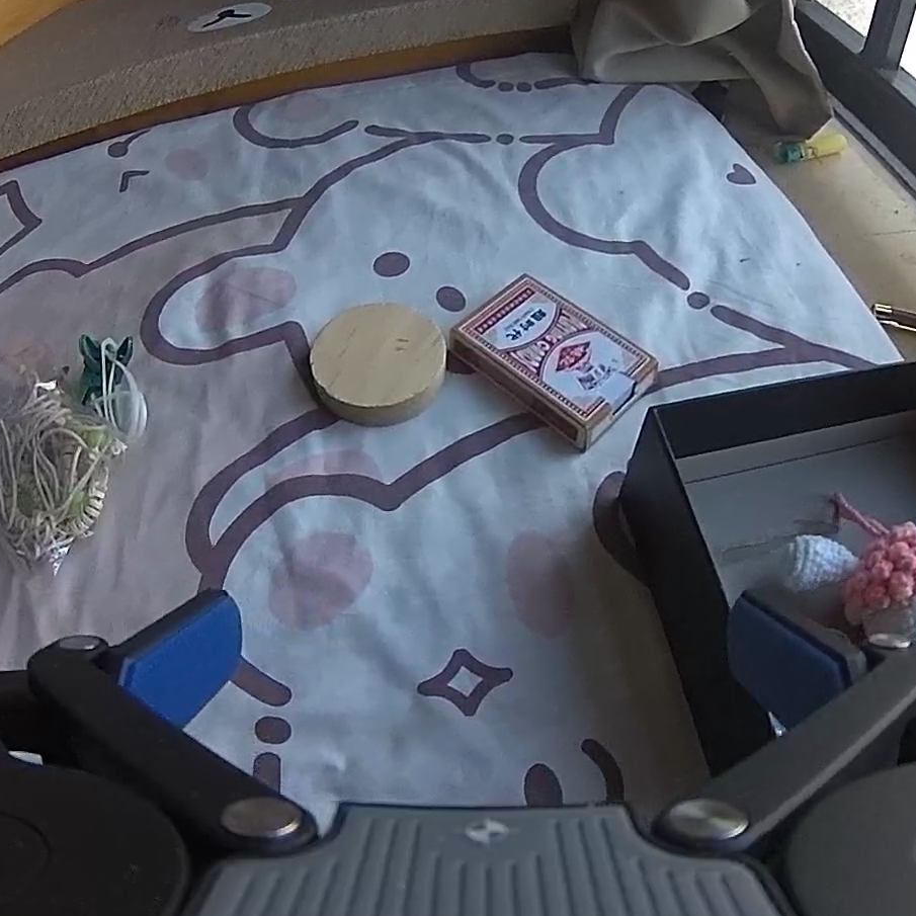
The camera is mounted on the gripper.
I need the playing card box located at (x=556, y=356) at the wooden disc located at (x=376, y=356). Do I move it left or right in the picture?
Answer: left
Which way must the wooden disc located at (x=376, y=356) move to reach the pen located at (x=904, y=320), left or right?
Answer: right
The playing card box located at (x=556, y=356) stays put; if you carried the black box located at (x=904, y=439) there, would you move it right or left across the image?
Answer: left
